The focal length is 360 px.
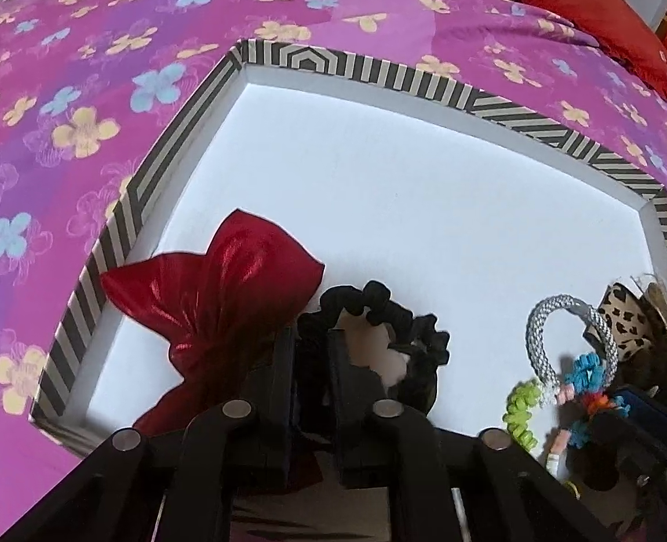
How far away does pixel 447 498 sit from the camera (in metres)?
0.05

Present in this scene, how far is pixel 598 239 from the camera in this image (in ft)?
0.62

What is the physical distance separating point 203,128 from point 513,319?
0.18 metres

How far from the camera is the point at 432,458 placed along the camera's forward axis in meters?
0.06

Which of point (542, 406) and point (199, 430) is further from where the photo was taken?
point (542, 406)

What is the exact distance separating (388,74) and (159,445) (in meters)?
0.21

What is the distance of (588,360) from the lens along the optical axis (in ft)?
0.43

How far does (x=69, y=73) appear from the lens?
0.21m

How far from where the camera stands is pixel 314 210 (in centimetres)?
17.0

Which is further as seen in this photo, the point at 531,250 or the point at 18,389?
the point at 531,250

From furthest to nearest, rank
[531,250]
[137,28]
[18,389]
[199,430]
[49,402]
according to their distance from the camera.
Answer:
1. [137,28]
2. [531,250]
3. [18,389]
4. [49,402]
5. [199,430]

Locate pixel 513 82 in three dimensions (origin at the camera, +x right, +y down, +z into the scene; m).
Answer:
(0.167, -0.167, 0.262)

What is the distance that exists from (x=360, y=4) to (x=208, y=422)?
14.94 inches

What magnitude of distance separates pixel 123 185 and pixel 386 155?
14.8 centimetres

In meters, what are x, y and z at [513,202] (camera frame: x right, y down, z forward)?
(0.107, -0.040, 0.190)

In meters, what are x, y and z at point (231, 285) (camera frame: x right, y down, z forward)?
(-0.037, 0.005, 0.127)

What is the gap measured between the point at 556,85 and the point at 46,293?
0.45m

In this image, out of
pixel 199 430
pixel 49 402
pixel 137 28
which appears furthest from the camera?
pixel 137 28

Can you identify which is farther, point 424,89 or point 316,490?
point 424,89

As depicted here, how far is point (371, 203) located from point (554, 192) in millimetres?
131

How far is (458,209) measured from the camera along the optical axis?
7.14 inches

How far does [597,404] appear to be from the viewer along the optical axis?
0.380 ft

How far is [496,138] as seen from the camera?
0.667ft
